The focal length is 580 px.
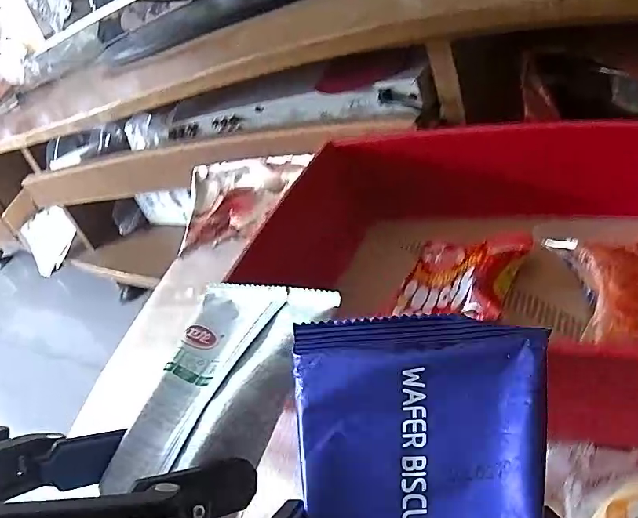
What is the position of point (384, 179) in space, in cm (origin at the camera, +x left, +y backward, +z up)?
(-4.5, -41.4, 5.7)

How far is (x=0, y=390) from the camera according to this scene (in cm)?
123.5

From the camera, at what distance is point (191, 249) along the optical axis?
0.51 meters

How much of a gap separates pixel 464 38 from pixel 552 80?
85 millimetres

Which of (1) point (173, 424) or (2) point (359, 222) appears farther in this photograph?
(2) point (359, 222)

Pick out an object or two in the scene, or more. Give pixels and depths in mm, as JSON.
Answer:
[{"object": "blue wafer biscuit pack", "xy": [421, 464], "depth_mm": 118}]

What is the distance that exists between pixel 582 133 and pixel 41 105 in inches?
33.26

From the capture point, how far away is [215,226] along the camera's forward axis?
0.53m

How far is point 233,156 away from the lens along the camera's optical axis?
0.57m

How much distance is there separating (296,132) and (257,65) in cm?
7.1

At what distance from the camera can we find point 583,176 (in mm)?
341

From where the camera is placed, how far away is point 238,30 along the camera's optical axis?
0.61 meters

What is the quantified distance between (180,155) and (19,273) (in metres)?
1.24

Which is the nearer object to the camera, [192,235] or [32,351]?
[192,235]

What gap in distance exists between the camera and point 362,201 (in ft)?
1.41

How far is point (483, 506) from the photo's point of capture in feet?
0.36

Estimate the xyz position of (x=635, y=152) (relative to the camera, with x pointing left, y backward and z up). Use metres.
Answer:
(-0.186, -0.316, 0.073)
